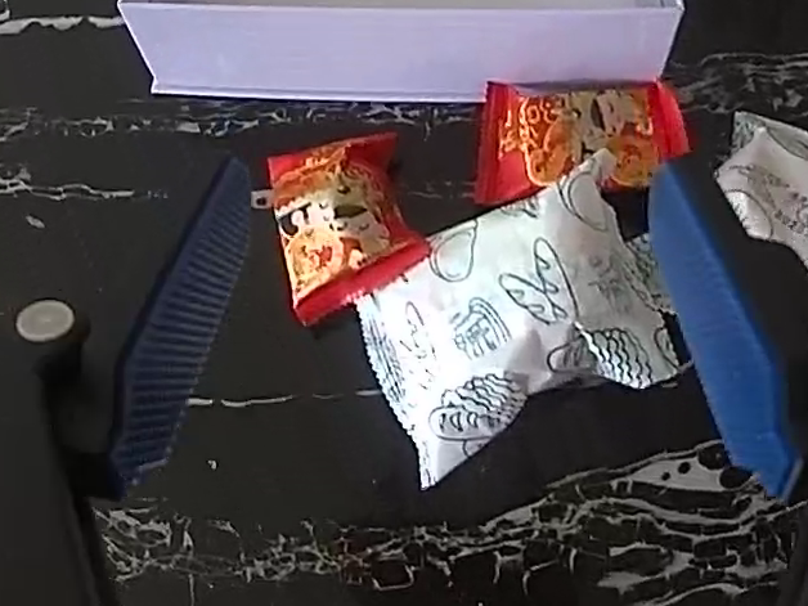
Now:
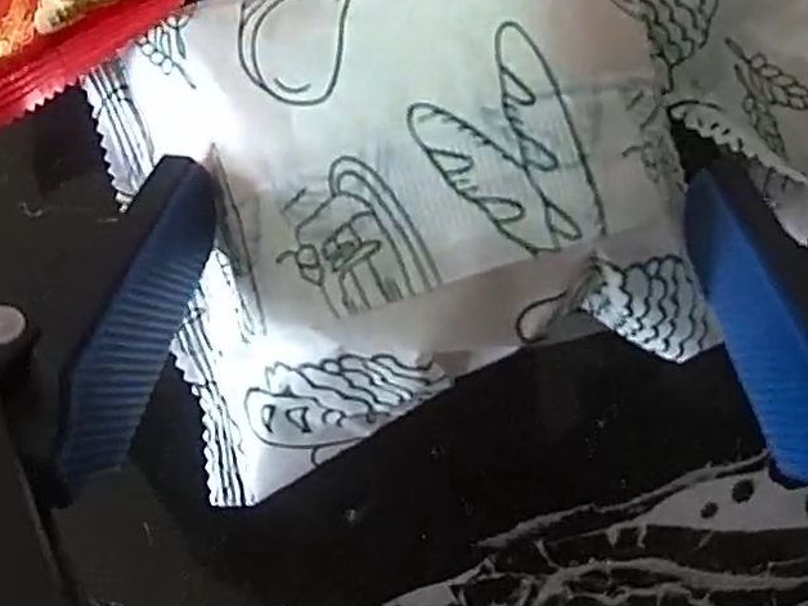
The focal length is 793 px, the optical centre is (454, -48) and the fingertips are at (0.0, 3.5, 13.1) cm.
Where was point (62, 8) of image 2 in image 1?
[361, 257]
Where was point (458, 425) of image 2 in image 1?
[535, 422]
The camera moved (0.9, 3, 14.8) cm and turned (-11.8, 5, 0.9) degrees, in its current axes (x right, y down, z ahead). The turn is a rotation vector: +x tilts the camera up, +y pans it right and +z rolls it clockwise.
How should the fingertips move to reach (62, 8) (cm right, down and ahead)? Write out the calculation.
In image 1: (361, 257)
Lens distortion: too large to triangulate
Depth by eye ≈ 12.4 cm
Right of the camera ≈ -6.7 cm
Down from the camera ≈ 1.0 cm
Offset = (right, down, depth) - fingertips = (-6.7, 1.0, 12.4) - (0.0, 3.5, 13.1) = (-6.7, -2.5, -0.7) cm
Between the fingers? no
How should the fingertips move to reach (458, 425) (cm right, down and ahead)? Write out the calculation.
In image 1: (535, 422)
Lens distortion: too large to triangulate
Depth by eye ≈ 11.8 cm
Right of the camera ≈ 0.1 cm
Down from the camera ≈ 8.1 cm
Offset = (right, down, depth) - fingertips = (0.1, 8.1, 11.8) - (0.0, 3.5, 13.1) = (0.1, 4.6, -1.3) cm
Between the fingers? no
